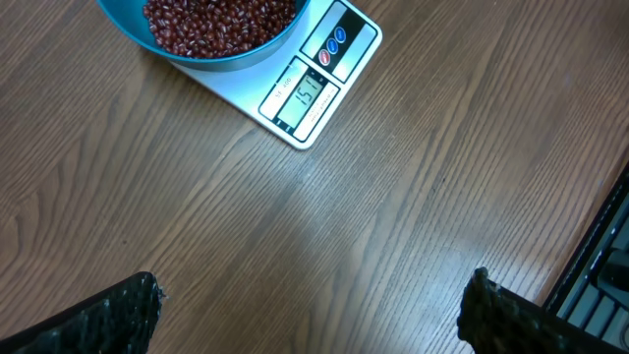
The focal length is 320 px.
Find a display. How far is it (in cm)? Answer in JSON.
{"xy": [307, 91], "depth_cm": 31.3}
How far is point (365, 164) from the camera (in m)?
0.333
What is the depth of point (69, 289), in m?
0.300
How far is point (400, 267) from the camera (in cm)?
33.0
